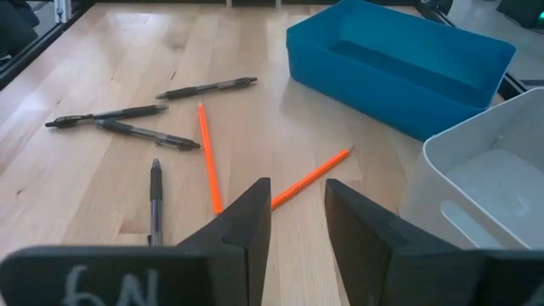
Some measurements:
distance from camera to the surface at x=501, y=239? A rough figure will do. Tell me briefly. Depth: 0.17 metres.
Taking the surface at x=354, y=290 as the closer one, how much farther is the surface at x=467, y=17? A rough figure will do. Tell me briefly. 2.64 metres behind.
Less than 0.8 metres between the lens and the surface at x=316, y=39? (Y/N) Y
Which of these is closer to the viewer: the surface at x=206, y=150 or the surface at x=465, y=89? Tell me briefly. That's the surface at x=206, y=150.
Report the depth value at the surface at x=532, y=171. A rough figure will do. Tell me briefly. The depth is 0.30 metres.
